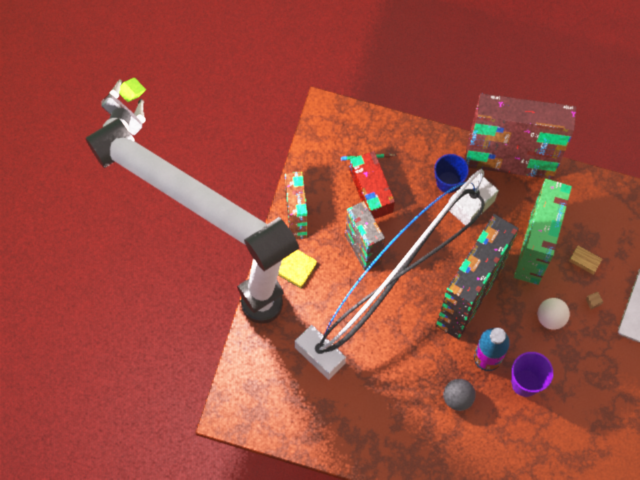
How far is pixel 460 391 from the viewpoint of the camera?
10.180 feet

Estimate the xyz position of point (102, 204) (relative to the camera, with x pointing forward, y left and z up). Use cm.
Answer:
(414.2, 59.9, 9.8)

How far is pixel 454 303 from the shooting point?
9.846 ft

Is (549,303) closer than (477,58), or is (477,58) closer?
(549,303)

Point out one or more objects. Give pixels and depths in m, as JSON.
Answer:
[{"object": "cup", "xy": [531, 374], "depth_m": 3.179}, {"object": "ball", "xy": [459, 394], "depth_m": 3.102}]

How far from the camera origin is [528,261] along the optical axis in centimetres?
312.5

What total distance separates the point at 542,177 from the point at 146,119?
4.417 feet

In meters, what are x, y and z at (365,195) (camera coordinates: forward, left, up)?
(3.231, -0.098, 0.096)

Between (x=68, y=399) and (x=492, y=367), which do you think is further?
(x=68, y=399)

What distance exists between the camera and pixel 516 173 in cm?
332.0

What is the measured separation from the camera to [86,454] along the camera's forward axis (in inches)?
154.48

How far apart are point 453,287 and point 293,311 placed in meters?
0.426

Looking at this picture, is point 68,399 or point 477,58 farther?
point 477,58

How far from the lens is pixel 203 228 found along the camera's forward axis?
13.522 feet

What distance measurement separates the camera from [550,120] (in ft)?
10.035

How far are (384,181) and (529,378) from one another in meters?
0.521

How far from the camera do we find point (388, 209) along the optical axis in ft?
10.701

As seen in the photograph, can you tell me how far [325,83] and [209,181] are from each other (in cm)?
43.8
